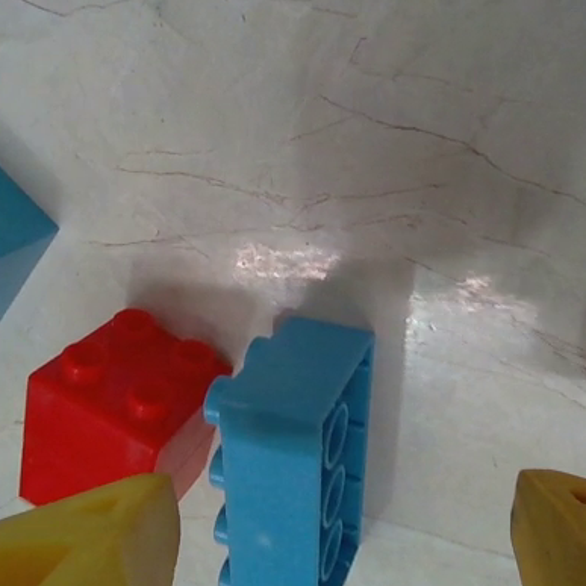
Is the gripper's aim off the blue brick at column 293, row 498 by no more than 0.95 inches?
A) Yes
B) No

A) Yes

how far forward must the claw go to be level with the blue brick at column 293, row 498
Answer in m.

0.010 metres

